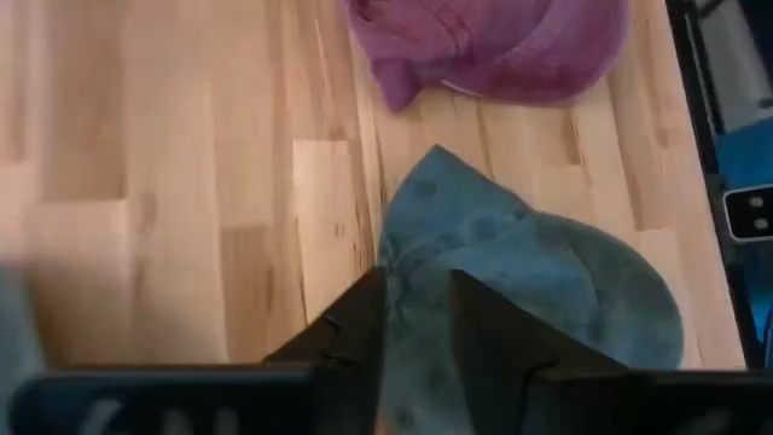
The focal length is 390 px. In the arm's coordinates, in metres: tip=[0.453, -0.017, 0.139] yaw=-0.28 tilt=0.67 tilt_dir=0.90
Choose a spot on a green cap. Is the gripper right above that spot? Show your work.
Green cap: pixel (532, 290)
Going straight down, the gripper lands at: (342, 308)
Error right in the picture: about 0.095 m
Error up in the picture: about 0.009 m
Picture right, in the arm's axes = (cos(yaw), sin(yaw)) = (cos(-0.28), sin(-0.28)) = (0.961, -0.276)
Picture up, in the arm's axes = (-sin(yaw), cos(yaw)) = (0.276, 0.961)
Move = error right * picture right + error up * picture up = 0.095 * (0.961, -0.276) + 0.009 * (0.276, 0.961) = (0.094, -0.018) m
New position = tip + move = (0.453, -0.017) + (0.094, -0.018) = (0.547, -0.035) m
Distance to move = sqrt(0.094^2 + (-0.018)^2) = 0.096 m
Lined up (within 0.02 m)? 0.096 >= 0.02, so no
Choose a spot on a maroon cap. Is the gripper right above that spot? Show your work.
Maroon cap: pixel (495, 50)
Going straight down, the gripper lands at: (342, 308)
Error right in the picture: about 0.092 m
Error up in the picture: about 0.170 m
Picture right, in the arm's axes = (cos(yaw), sin(yaw)) = (cos(-0.28), sin(-0.28)) = (0.961, -0.276)
Picture up, in the arm's axes = (-sin(yaw), cos(yaw)) = (0.276, 0.961)
Move = error right * picture right + error up * picture up = 0.092 * (0.961, -0.276) + 0.170 * (0.276, 0.961) = (0.135, 0.138) m
New position = tip + move = (0.453, -0.017) + (0.135, 0.138) = (0.588, 0.121) m
Distance to move = sqrt(0.135^2 + 0.138^2) = 0.193 m
Lined up (within 0.02 m)? 0.193 >= 0.02, so no
